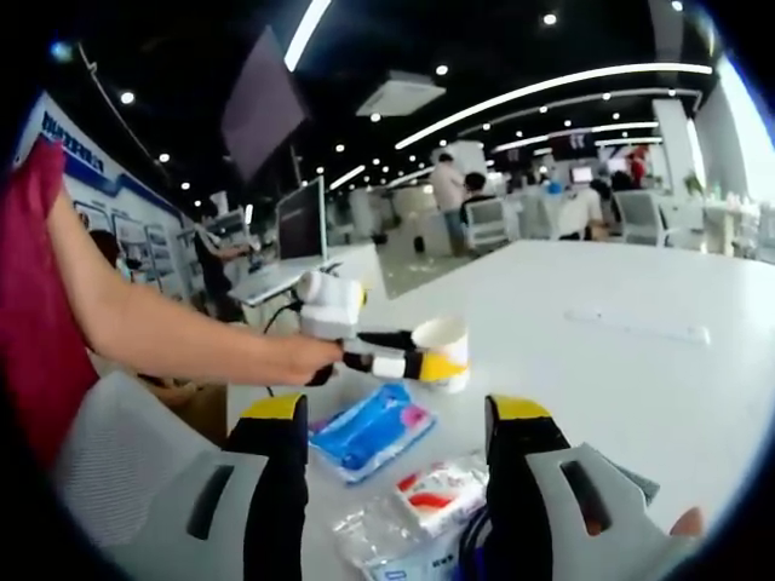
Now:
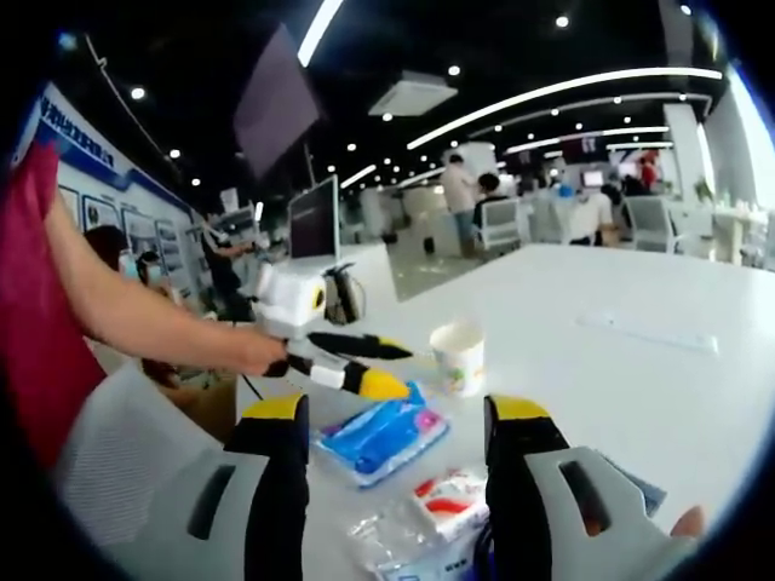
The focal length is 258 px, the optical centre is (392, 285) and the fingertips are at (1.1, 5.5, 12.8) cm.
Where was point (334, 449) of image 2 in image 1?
[321, 446]
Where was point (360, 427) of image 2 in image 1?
[345, 424]
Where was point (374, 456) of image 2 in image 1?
[361, 453]
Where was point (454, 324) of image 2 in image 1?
[438, 320]
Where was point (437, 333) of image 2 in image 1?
[421, 329]
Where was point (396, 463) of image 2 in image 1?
[383, 459]
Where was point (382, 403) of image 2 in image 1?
[367, 399]
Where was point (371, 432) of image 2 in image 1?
[357, 429]
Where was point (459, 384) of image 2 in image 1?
[444, 379]
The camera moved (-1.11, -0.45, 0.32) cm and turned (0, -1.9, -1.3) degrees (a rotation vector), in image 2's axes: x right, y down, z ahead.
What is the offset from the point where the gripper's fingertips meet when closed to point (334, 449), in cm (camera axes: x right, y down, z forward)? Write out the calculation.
In image 1: (321, 446)
Lens distortion: too large to triangulate
Estimated depth ≈ 23.4 cm
Right of the camera ≈ -6.3 cm
Down from the camera ≈ 17.9 cm
From the fingertips = (right, down, depth) - fingertips = (-6.3, 17.9, 23.4) - (1.1, 5.5, 12.8) = (-7.4, 12.4, 10.6) cm
Is that point where the fingertips would close? no
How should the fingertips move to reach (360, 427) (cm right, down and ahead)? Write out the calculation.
In image 1: (345, 424)
Lens distortion: too large to triangulate
Estimated depth ≈ 25.3 cm
Right of the camera ≈ -3.6 cm
Down from the camera ≈ 15.8 cm
From the fingertips = (right, down, depth) - fingertips = (-3.6, 15.8, 25.3) - (1.1, 5.5, 12.8) = (-4.7, 10.3, 12.5) cm
Is that point where the fingertips would close? no
